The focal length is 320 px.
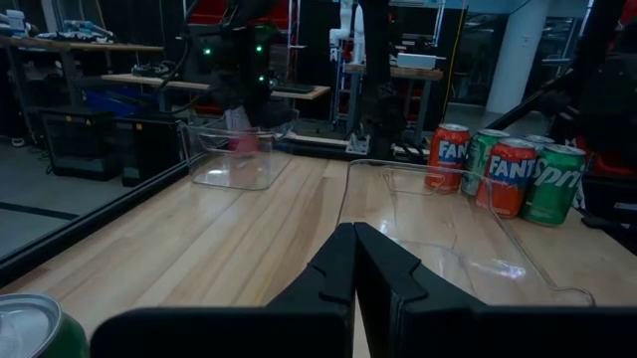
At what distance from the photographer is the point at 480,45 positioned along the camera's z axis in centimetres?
394.0

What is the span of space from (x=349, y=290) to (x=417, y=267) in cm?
1.8

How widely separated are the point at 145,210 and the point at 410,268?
496 mm

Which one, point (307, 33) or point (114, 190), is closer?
point (114, 190)

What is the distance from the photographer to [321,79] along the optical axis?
3576mm

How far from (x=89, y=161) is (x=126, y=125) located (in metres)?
0.57

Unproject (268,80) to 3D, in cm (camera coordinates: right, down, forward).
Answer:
(-9.4, -18.2, 57.3)

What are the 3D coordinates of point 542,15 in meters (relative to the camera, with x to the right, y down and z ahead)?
(2.593, -1.953, 3.723)

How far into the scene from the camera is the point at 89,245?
1.284 ft

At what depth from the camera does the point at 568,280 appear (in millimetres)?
387

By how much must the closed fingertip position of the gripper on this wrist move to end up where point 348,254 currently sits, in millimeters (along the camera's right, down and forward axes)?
(-3, -1, -29)

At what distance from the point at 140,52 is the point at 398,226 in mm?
3904

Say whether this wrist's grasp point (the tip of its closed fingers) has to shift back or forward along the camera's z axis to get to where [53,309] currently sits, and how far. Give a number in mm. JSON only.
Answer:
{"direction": "forward", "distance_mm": 33}

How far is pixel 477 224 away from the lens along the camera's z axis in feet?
1.66

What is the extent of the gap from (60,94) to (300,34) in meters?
2.46

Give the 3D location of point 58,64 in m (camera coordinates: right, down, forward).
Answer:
(-2.595, -1.170, 3.151)

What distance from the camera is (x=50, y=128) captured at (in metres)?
2.60

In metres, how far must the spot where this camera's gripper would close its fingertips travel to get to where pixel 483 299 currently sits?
0.31

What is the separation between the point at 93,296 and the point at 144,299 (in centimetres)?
5.0

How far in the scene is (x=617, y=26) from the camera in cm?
58.0

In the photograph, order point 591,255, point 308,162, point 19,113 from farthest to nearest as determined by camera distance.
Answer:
point 19,113
point 308,162
point 591,255

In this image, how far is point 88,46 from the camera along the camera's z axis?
2856mm

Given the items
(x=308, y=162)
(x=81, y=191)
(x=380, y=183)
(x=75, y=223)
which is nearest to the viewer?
(x=75, y=223)

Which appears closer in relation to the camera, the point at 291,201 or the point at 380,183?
the point at 291,201

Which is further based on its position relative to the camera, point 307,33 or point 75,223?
point 307,33

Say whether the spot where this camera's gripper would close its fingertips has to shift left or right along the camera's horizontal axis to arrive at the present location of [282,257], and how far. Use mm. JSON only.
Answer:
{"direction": "left", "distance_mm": 58}

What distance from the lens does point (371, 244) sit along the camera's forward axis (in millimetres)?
87
